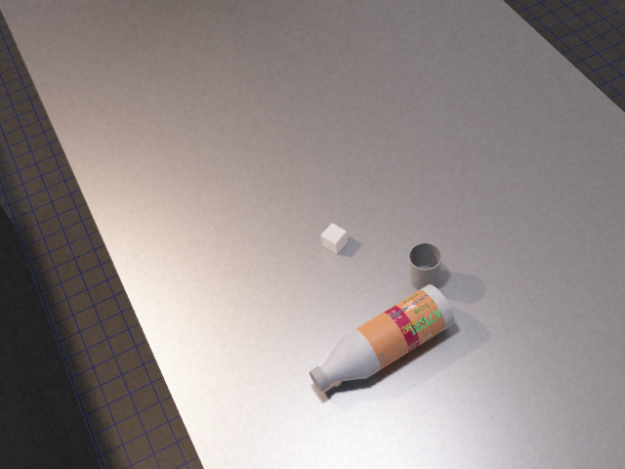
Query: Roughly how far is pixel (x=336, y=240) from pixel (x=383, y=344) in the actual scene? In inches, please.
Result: 7.7
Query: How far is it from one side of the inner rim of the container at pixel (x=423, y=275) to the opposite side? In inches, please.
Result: 1.6
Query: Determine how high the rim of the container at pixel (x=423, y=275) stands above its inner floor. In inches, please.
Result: 2.1
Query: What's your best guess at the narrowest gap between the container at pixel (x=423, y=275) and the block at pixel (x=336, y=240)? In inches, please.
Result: 4.2
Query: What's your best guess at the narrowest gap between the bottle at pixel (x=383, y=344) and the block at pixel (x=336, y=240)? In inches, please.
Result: 5.3
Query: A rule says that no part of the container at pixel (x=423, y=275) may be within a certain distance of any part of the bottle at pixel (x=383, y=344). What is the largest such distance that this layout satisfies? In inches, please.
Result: 0.5
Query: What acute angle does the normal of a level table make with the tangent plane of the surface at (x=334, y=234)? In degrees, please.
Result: 89
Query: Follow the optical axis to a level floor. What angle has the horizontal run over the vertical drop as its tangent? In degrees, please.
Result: 36
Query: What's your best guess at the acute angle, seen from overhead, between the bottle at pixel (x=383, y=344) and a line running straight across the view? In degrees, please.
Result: 32
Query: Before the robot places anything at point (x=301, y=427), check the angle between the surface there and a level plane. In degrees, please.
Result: 0
